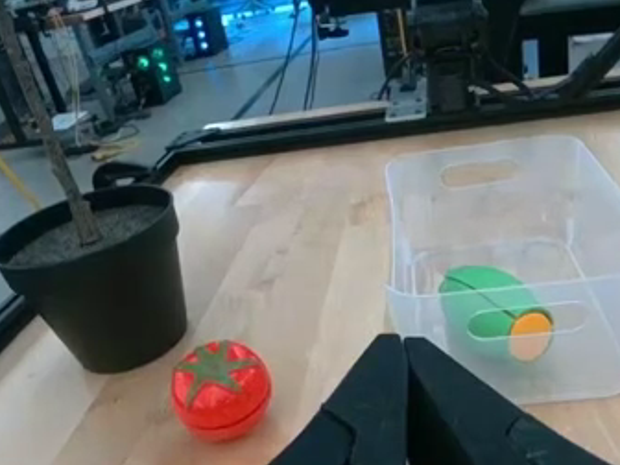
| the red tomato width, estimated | 5.3 centimeters |
